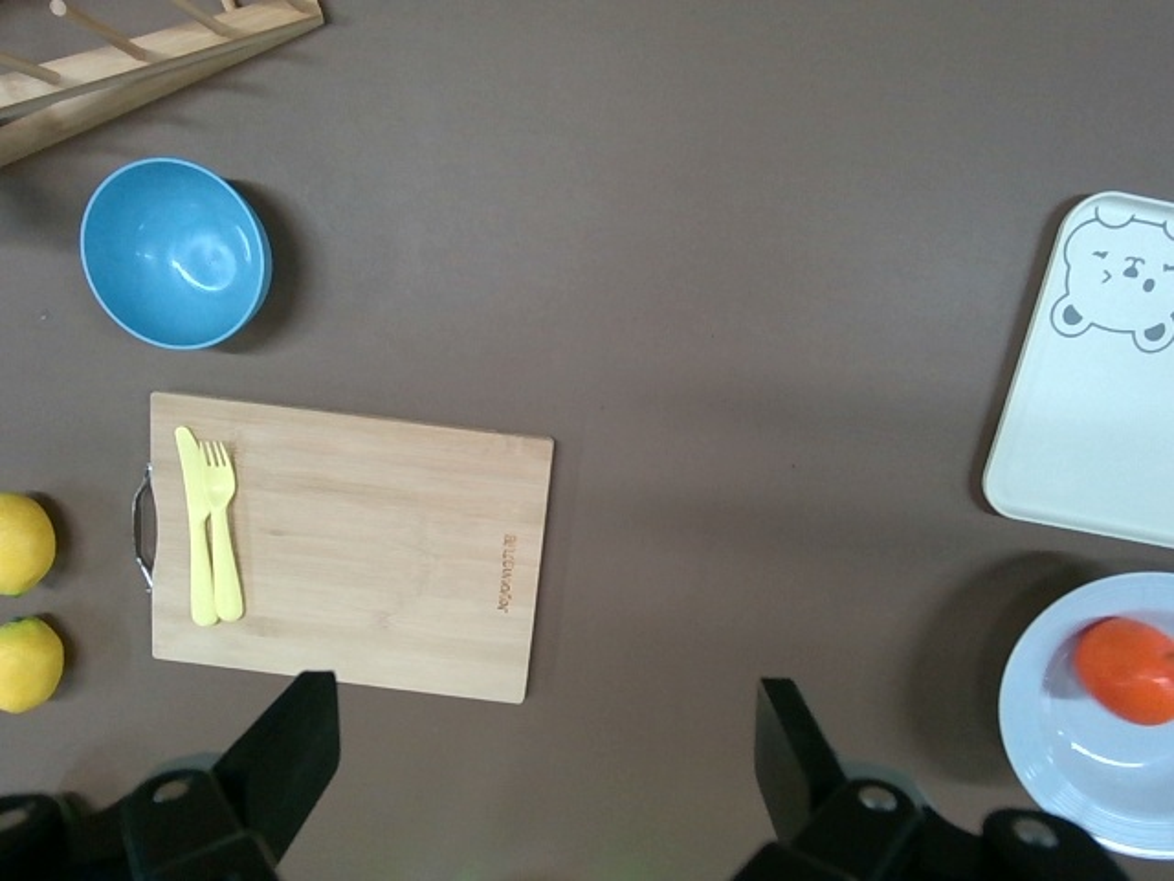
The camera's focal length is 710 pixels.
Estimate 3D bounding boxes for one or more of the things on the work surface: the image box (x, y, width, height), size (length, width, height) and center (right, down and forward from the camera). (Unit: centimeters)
- blue bowl: [81, 158, 190, 191]; [12.9, 12.7, 4.7]; [-30.8, -13.9, 54.4] cm

